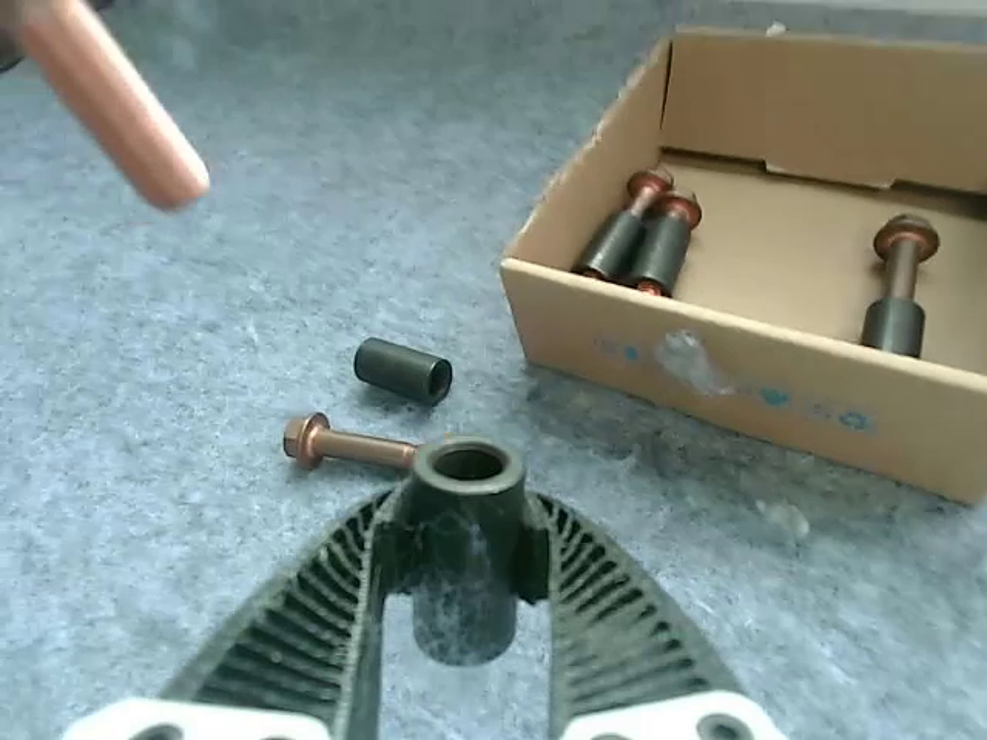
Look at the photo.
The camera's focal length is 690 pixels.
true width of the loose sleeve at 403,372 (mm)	17
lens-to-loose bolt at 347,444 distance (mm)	244
